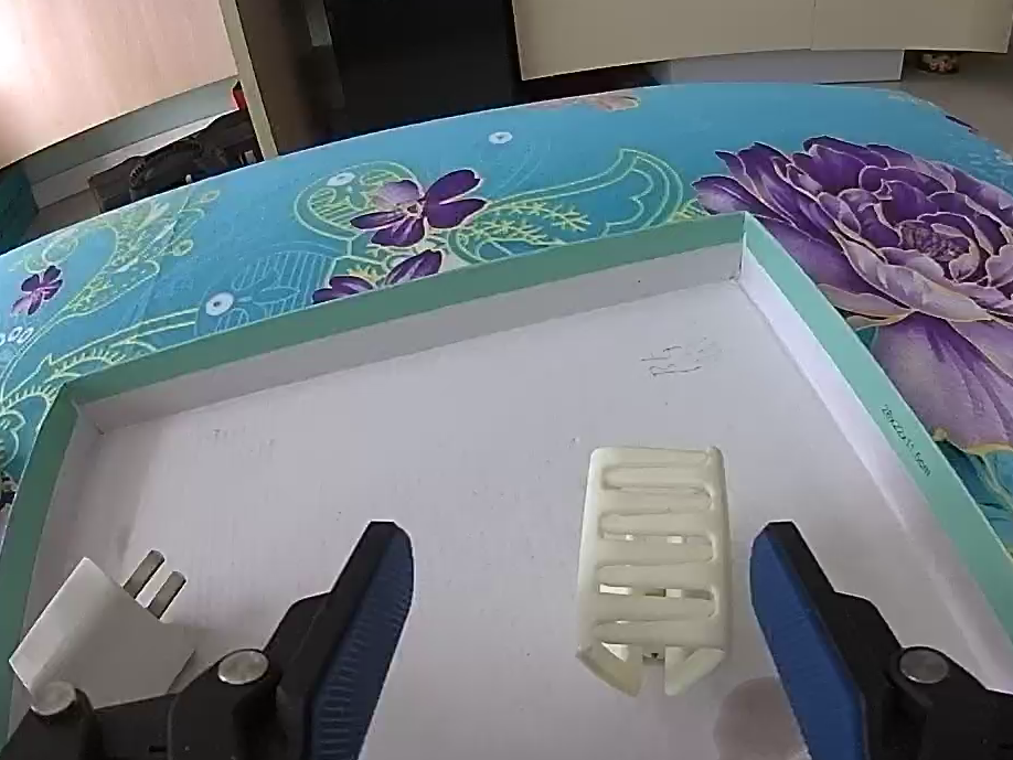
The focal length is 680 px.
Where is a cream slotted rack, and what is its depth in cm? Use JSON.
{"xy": [657, 558], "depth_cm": 13.3}
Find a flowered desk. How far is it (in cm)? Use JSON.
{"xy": [966, 266], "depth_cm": 26.2}
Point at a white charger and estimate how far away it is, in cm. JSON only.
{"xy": [94, 630], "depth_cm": 13.2}
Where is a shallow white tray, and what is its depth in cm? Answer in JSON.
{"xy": [403, 376], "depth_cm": 24.3}
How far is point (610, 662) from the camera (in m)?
0.129
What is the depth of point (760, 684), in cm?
15.3
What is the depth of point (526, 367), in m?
0.241
